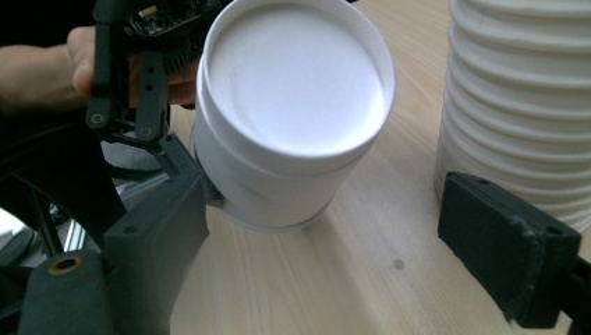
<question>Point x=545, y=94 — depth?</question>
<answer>around 11.0 cm</answer>
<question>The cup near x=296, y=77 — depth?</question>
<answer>around 9.9 cm</answer>
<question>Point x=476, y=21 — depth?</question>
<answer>around 11.5 cm</answer>
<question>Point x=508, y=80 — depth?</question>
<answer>around 11.4 cm</answer>
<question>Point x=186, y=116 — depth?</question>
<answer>around 36.8 cm</answer>
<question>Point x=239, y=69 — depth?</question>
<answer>around 9.6 cm</answer>
